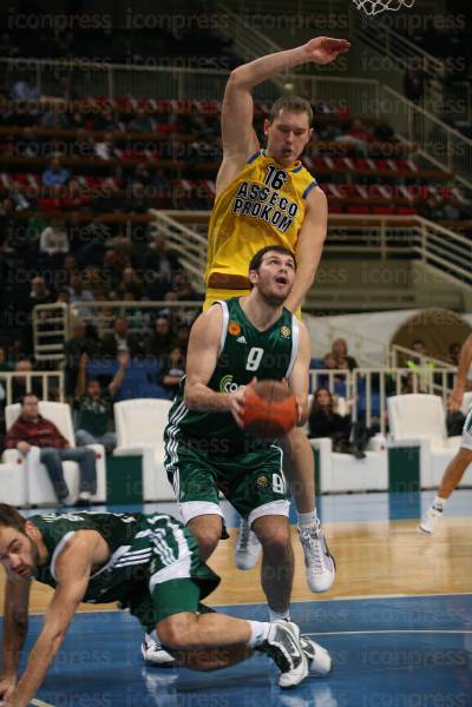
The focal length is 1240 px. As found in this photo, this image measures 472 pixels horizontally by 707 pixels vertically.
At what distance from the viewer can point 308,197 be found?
22.1 feet

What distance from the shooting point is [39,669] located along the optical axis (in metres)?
4.74

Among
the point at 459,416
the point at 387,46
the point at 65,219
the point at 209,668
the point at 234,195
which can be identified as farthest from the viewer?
the point at 387,46

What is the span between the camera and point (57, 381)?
16062 millimetres

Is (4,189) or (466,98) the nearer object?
(4,189)

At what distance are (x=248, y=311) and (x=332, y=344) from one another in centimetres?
1247

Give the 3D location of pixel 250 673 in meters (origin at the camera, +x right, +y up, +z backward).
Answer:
(0.07, -1.55, -5.98)

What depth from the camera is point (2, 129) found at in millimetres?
22219

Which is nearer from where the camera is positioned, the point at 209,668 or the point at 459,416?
the point at 209,668

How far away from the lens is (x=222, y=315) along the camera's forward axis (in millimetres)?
5984

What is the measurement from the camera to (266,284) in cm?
582

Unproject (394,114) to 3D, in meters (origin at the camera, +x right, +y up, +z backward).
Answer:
(3.43, 5.17, -26.80)

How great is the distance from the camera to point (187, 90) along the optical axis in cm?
2575

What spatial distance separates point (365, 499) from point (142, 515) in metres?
9.91

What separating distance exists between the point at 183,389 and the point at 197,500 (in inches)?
23.7

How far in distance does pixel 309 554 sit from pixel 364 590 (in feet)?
5.69

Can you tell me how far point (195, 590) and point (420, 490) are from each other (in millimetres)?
11094

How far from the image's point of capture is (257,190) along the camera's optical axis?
6.58 m

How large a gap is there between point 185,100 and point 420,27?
6.98 meters

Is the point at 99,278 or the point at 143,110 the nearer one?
the point at 99,278

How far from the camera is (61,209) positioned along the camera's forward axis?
2106 centimetres

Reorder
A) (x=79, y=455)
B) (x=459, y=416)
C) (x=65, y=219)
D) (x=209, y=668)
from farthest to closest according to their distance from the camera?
(x=65, y=219) > (x=459, y=416) > (x=79, y=455) > (x=209, y=668)

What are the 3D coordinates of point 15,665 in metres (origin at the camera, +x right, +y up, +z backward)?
(-0.93, -1.32, -5.24)
